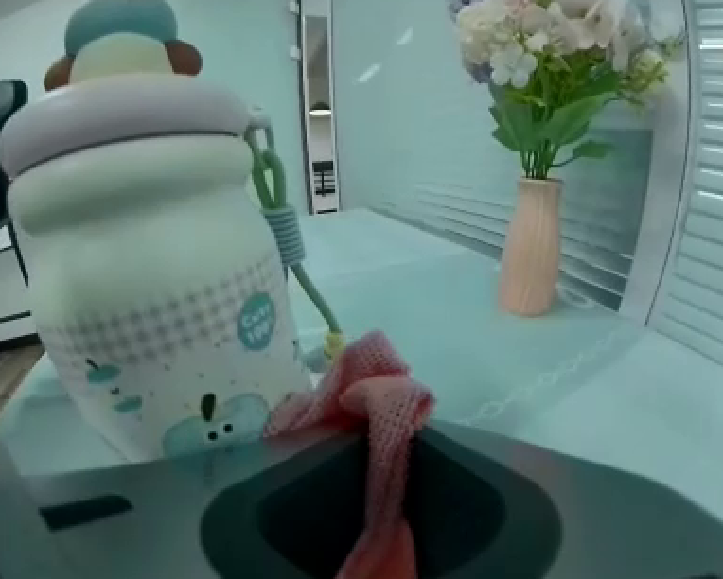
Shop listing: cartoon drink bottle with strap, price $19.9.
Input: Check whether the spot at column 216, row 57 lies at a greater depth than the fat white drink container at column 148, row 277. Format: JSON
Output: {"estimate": true}
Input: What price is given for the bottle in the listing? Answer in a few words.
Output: $19.9
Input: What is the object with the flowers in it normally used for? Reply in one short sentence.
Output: It is normally used to hold and display flowers.
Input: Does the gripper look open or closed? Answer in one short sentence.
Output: It looks closed on something it is holding.
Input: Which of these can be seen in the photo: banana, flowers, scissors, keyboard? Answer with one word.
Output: Flowers
